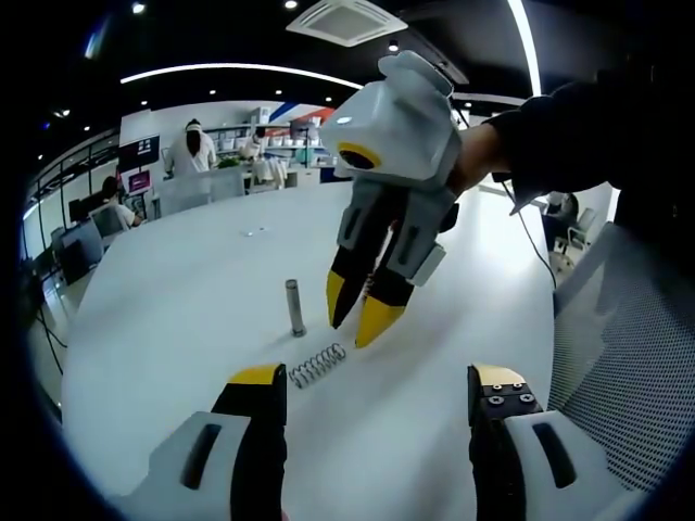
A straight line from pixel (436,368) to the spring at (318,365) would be 10.7 centimetres long.
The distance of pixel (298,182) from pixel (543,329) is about 298.5 centimetres.
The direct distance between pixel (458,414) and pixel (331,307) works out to 13.8 centimetres.
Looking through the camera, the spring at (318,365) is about 18.8 centimetres away.
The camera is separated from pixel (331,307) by 18.6 centimetres.
